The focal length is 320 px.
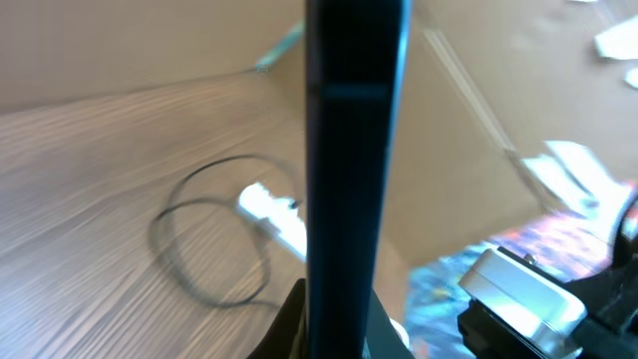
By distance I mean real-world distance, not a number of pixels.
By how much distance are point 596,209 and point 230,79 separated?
3.406 ft

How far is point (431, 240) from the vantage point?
1.034 meters

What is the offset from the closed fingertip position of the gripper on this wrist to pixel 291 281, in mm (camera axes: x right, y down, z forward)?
(-54, 165, 538)

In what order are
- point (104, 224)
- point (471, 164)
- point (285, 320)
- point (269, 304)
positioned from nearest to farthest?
1. point (285, 320)
2. point (104, 224)
3. point (269, 304)
4. point (471, 164)

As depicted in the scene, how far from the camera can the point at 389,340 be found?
0.063 m

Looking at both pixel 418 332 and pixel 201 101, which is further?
pixel 418 332

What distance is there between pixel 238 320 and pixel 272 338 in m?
0.491

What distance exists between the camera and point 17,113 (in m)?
0.413

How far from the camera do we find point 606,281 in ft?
0.591

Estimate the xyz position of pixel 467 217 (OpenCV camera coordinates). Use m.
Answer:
(0.443, 0.114, 0.973)

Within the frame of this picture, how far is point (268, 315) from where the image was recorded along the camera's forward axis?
1.809 feet

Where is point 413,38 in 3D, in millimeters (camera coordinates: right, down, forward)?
(245, -373, 849)

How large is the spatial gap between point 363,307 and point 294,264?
0.626 meters

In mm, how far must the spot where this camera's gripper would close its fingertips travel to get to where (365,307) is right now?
38

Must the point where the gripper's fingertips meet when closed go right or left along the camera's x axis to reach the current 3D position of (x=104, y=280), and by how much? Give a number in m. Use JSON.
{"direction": "left", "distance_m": 0.263}

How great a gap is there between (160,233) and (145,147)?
15.4 centimetres

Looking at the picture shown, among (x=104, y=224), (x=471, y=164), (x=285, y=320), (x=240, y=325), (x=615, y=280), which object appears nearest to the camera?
(x=285, y=320)

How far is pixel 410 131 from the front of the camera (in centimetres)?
93.5

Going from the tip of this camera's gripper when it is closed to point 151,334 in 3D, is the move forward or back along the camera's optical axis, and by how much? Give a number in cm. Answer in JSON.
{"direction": "forward", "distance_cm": 30.6}

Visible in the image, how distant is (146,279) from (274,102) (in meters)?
0.635

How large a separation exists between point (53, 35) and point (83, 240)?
0.240 metres

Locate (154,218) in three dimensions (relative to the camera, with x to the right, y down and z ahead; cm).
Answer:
(-24.7, 5.8, 48.1)

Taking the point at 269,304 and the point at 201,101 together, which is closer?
the point at 269,304

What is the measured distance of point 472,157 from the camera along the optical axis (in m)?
0.909

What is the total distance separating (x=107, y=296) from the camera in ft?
1.269

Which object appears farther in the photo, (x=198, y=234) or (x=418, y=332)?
(x=418, y=332)

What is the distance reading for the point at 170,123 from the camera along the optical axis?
60.1 centimetres
